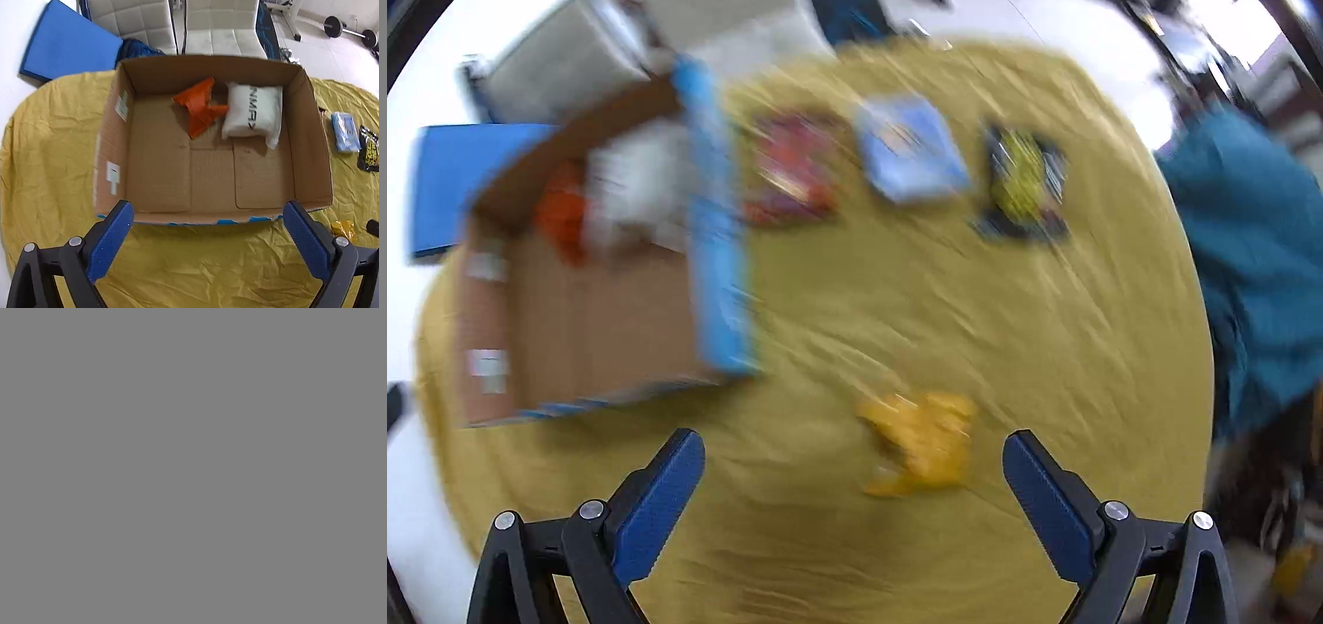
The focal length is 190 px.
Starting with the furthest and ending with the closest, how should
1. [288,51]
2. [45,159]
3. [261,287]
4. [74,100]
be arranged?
[288,51] → [74,100] → [45,159] → [261,287]

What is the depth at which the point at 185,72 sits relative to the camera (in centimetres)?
30.4

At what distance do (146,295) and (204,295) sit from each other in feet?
0.342

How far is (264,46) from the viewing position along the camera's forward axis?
3.718 feet

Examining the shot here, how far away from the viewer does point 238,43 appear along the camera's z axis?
0.798m

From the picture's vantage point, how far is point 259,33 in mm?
1148

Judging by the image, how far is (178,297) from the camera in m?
0.267

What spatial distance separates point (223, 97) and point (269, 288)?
377 millimetres

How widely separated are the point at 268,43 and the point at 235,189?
4.257 feet

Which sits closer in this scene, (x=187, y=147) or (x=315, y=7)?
(x=187, y=147)

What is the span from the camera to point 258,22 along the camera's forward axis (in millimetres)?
1166

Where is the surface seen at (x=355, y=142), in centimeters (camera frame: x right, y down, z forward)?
(35.9, -2.1, 29.4)

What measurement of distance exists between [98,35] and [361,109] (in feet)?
3.005

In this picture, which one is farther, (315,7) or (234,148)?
(315,7)

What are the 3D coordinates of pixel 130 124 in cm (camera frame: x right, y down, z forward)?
(-11.1, -5.5, 34.4)

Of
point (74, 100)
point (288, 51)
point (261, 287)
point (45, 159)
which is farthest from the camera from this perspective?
point (288, 51)

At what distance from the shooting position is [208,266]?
28.1cm

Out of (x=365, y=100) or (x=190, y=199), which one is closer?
(x=190, y=199)

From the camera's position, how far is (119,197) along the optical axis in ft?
0.951

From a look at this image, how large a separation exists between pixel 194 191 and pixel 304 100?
0.244m

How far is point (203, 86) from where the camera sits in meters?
0.311

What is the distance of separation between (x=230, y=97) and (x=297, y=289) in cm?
38.9

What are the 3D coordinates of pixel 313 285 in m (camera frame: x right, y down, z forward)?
(0.236, 0.267, 0.247)
